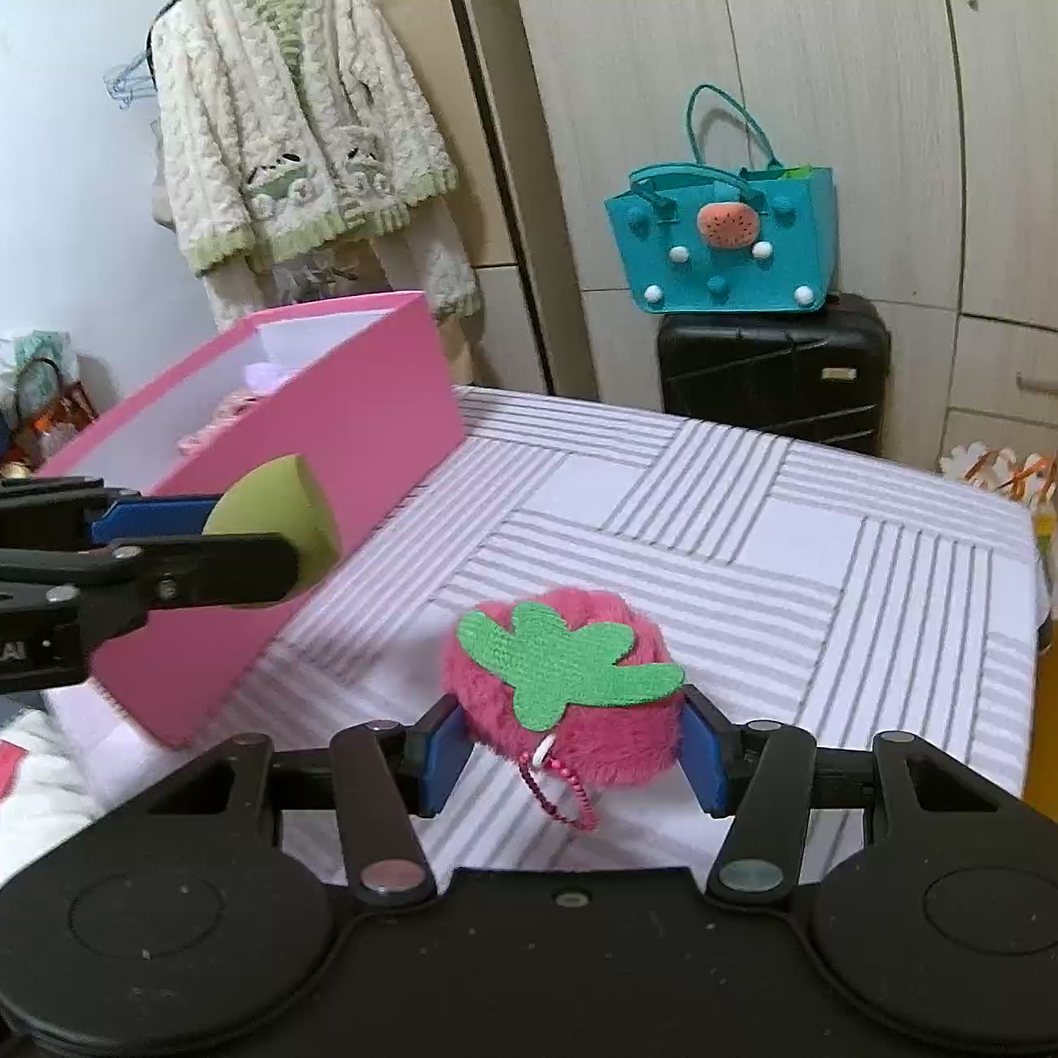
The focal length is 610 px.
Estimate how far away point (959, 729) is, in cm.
18.7
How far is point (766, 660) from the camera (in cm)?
23.0
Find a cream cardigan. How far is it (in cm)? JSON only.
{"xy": [295, 139], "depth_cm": 75.6}
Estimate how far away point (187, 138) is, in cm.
63.3
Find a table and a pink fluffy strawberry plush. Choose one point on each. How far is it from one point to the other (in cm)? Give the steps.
Table: pixel (784, 570), depth ≈ 26.4 cm
Pink fluffy strawberry plush: pixel (580, 701), depth ≈ 13.4 cm
Offset across the image ≈ 9.8 cm
Depth offset = 26.4 - 13.4 = 13.0 cm
Distance = √(offset across the image² + depth offset²) = √(9.8² + 13.0²) = 16.3 cm
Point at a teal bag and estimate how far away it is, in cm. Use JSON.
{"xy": [731, 245], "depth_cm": 70.1}
